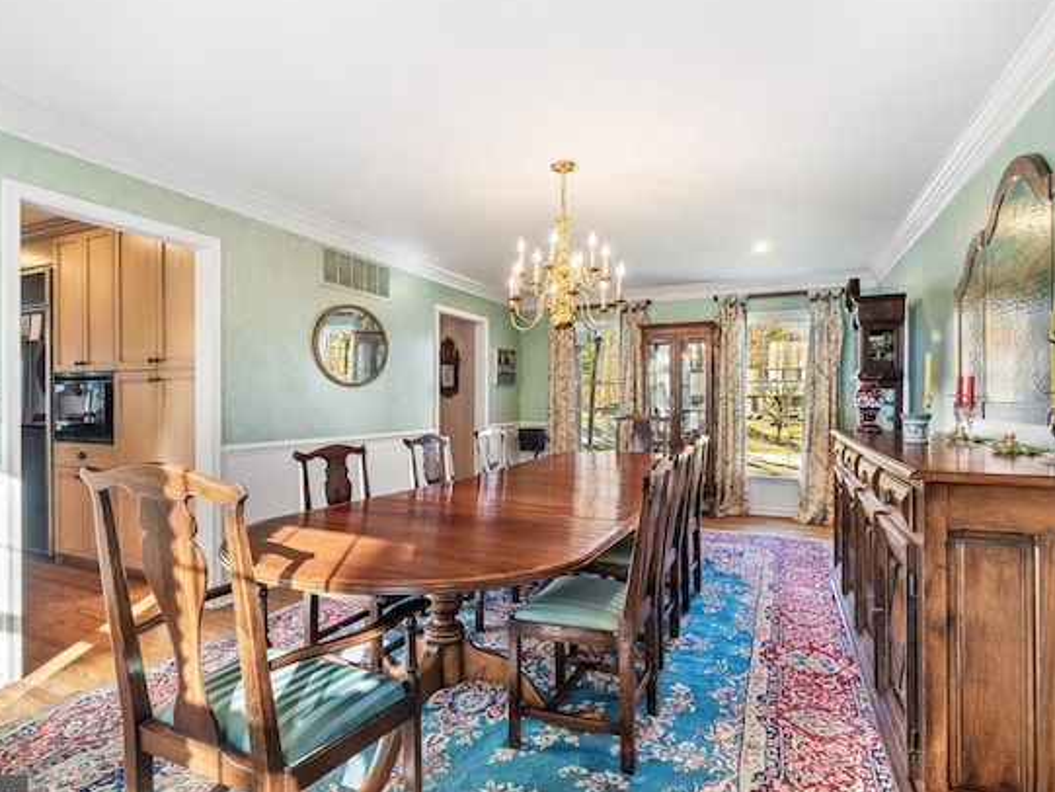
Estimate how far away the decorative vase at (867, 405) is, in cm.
337.0
